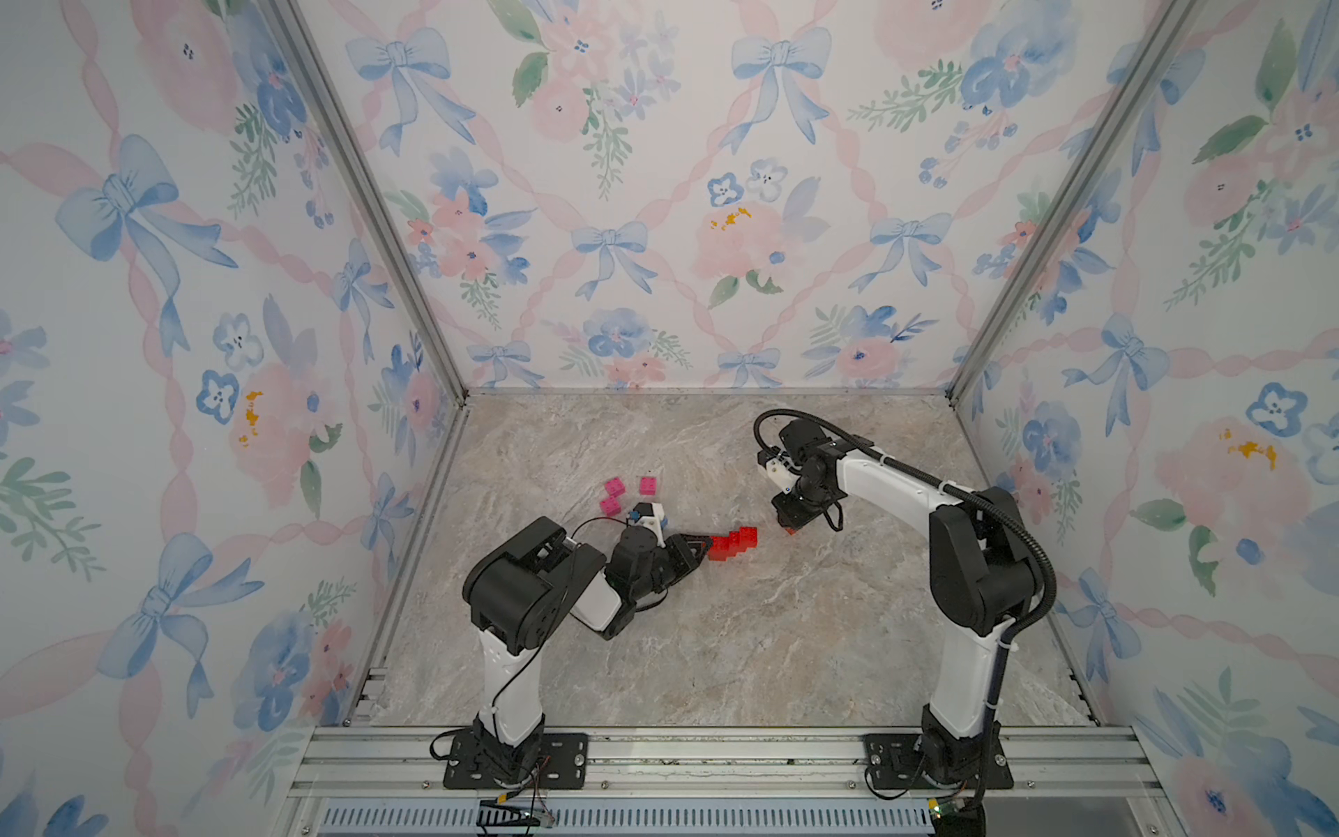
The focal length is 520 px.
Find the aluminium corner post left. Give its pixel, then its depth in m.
(289, 12), 0.692 m
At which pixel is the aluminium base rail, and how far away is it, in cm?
(645, 780), 74.7 cm
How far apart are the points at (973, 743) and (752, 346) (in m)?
0.820
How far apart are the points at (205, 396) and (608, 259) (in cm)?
65.5
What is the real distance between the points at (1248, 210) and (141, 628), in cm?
131.0
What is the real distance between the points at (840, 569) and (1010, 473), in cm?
44.7
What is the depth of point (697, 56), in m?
0.765
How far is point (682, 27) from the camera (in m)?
0.741
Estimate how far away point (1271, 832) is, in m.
0.604
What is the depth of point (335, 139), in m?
0.801
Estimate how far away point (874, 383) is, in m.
1.261
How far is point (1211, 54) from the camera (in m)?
0.679
